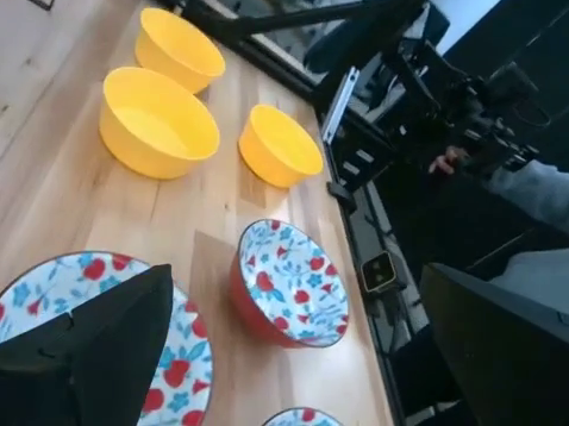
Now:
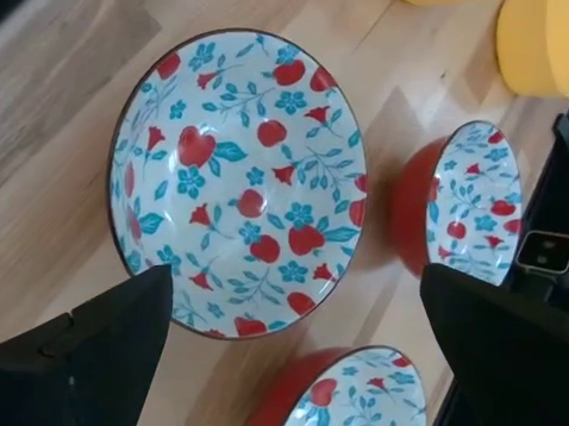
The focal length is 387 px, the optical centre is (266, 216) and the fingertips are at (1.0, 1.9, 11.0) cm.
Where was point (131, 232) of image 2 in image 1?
out of view
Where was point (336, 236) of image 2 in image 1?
[194, 354]
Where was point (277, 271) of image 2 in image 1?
[168, 409]
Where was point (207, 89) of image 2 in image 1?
[41, 312]
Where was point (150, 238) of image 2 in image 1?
out of view
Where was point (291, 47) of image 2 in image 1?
[85, 254]
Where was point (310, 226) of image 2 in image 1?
[175, 360]
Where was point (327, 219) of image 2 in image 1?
[183, 346]
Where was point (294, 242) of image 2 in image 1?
[170, 379]
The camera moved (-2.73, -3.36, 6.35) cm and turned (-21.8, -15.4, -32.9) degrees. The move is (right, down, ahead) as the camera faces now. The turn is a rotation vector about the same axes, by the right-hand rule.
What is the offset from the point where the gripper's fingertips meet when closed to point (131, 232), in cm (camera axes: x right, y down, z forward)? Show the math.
Same point in image 1: out of view, so can't triangulate
Depth by eye ≈ 13.8 cm
Right of the camera = (x − centre x) × depth ÷ focal length = (131 − 266) × 13.8 ÷ 387 = -4.8 cm
Down from the camera = (y − centre y) × depth ÷ focal length = (232 − 216) × 13.8 ÷ 387 = 0.6 cm
Offset = (right, down, depth) − fingertips = (-4.8, 0.6, 13.8) − (1.0, 1.9, 11.0) = (-5.8, -1.3, 2.8) cm
Is that point where the fingertips would close? no
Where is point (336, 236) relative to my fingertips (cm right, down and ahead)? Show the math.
Same point in image 1: (194, 354)
Lens distortion: small
Without the rotation = (194, 354) rotated by (21.8, 15.4, 32.9) degrees = (277, 179)
Parallax in x = 277 − 336 = -59 px
Pixels from centre = 277 − 266 = 11 px
Depth = (focal length × move right − pixels from centre × move ahead) ÷ parallax = (387 × (-2.73) − 11 × 6.35) ÷ (-59) = (-1056.51 − 69.85) ÷ (-59) = -1126.36 ÷ (-59) = 19.1 cm
Right of the camera = (x − centre x) × depth ÷ focal length = (336 − 266) × 19.1 ÷ 387 = 3.5 cm
Down from the camera = (y − centre y) × depth ÷ focal length = (236 − 216) × 19.1 ÷ 387 = 1.0 cm
Offset = (right, down, depth) − fingertips = (3.5, 1.0, 19.1) − (1.0, 1.9, 11.0) = (2.5, -0.9, 8.1) cm
Is that point where the fingertips would close? no
